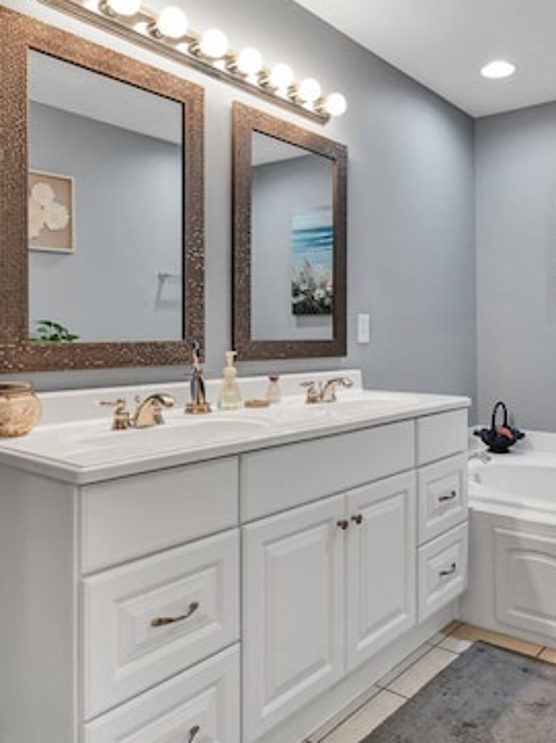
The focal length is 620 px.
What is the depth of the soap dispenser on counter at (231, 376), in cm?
197.9
